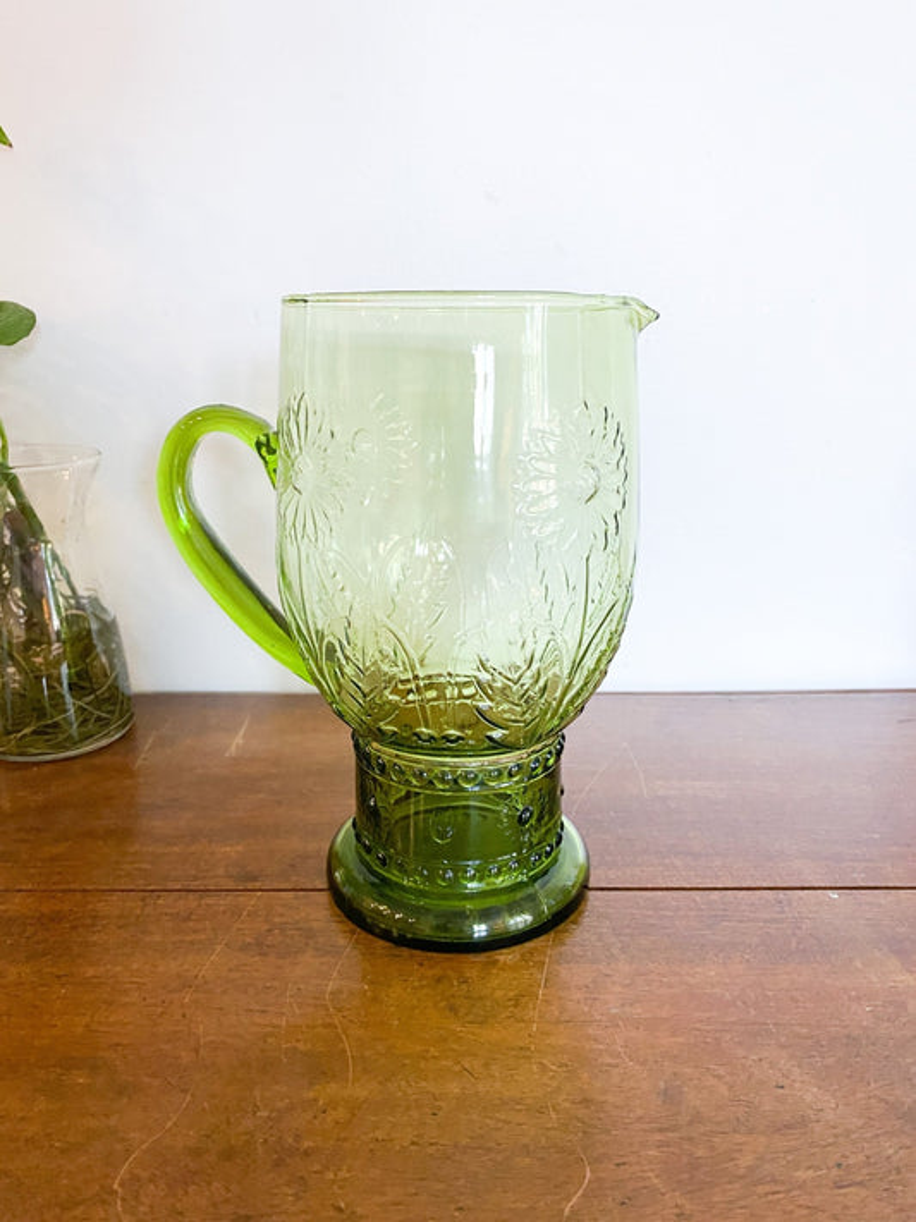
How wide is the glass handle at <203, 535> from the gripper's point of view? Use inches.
1.8 inches

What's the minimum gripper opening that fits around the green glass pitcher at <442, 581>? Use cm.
15.2 centimeters

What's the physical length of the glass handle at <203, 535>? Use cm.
11.2 centimeters

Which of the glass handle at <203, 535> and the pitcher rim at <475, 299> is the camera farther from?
the glass handle

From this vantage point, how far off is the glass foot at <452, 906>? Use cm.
59.6 centimeters

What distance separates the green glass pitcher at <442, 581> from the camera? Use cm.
56.7 centimeters

